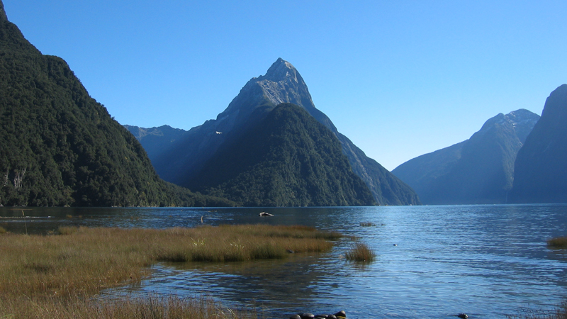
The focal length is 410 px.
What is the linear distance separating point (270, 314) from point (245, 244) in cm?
1733

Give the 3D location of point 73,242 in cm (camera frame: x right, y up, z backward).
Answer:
(-1615, -640, -3141)

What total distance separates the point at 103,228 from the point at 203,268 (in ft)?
81.5

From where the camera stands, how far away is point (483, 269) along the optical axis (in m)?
28.0

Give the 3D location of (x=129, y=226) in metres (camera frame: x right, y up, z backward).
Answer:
(-23.70, -10.30, -62.84)

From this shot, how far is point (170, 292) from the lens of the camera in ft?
62.0

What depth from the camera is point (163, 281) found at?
71.9ft

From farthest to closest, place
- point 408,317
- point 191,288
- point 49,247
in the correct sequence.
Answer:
point 49,247 → point 191,288 → point 408,317

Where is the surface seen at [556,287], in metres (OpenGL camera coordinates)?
(14.24, -6.67, -21.30)

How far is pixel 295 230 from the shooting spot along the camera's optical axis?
5012 cm

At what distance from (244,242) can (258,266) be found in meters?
5.83

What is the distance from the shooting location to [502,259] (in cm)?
3303

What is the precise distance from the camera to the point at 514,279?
23922 millimetres

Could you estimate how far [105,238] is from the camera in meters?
36.1

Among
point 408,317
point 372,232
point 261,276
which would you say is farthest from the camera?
point 372,232

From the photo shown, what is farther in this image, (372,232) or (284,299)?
(372,232)

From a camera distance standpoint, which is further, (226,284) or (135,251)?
(135,251)

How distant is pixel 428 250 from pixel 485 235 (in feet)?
74.3

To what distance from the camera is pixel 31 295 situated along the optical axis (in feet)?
54.2

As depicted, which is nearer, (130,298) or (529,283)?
(130,298)

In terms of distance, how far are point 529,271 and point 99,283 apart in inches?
1019

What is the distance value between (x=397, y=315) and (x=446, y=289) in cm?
636

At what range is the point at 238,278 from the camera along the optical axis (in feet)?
76.8
